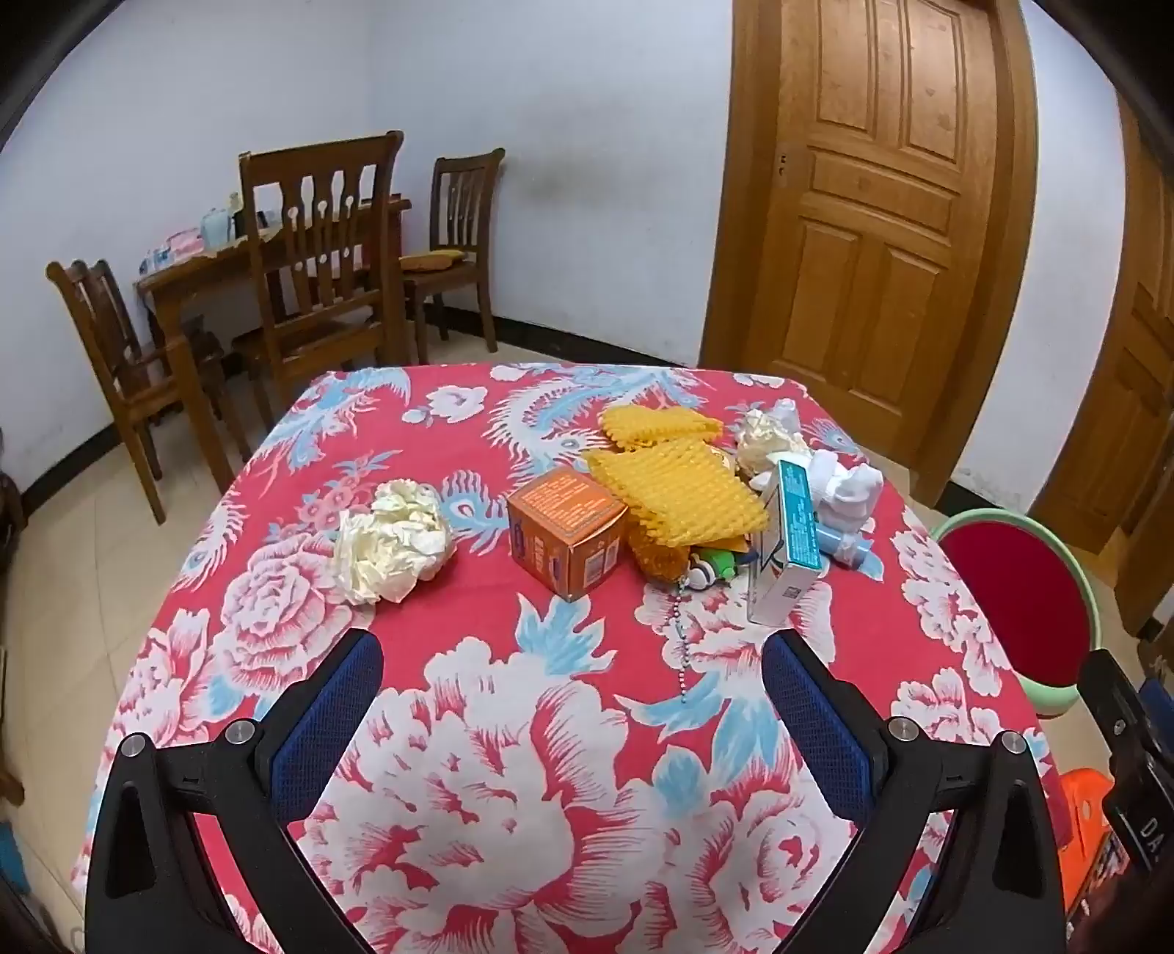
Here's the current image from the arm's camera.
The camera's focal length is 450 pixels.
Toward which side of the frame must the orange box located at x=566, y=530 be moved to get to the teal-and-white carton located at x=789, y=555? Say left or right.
right

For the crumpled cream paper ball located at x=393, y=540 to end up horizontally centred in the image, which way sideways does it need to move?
right

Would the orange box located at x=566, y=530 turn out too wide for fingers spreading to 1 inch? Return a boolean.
true

